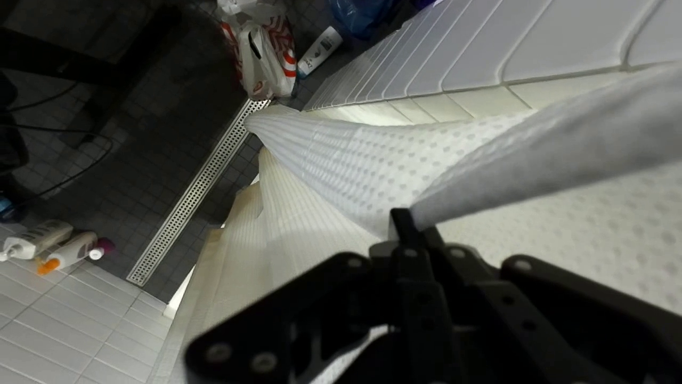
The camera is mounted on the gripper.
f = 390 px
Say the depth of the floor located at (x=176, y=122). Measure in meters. 1.399 meters.
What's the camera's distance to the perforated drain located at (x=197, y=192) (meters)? 1.464 meters.
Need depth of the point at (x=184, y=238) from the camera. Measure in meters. 1.495 meters.
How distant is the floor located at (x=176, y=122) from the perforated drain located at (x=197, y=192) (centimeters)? 26.2 centimeters.
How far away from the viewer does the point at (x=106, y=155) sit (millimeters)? 1393 millimeters.
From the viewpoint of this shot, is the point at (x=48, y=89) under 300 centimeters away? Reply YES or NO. YES.
